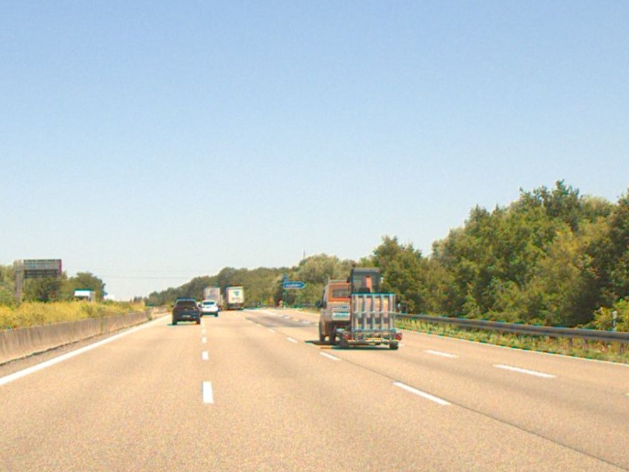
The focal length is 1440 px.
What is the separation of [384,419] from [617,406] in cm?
469

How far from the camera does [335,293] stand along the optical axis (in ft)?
186

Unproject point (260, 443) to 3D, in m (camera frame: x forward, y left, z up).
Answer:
(15.95, 0.60, -2.20)

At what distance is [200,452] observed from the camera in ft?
48.9

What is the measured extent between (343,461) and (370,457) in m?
0.43

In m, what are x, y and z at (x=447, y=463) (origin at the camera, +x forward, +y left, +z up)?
(14.04, -1.30, -2.12)

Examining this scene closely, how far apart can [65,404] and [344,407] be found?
423 centimetres

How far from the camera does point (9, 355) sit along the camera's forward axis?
3566 cm

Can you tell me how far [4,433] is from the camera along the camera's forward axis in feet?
55.3

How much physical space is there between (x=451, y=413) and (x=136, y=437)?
5540 millimetres

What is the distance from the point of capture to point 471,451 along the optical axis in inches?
600

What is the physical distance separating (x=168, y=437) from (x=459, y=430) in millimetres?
3686

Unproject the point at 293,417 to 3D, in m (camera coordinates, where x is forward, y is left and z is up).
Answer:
(19.82, 0.30, -2.38)

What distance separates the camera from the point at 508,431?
1783 centimetres

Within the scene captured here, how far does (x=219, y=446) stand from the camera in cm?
1551

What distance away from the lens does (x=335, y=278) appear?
56.7 meters

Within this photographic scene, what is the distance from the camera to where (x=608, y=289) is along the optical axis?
57.5 metres
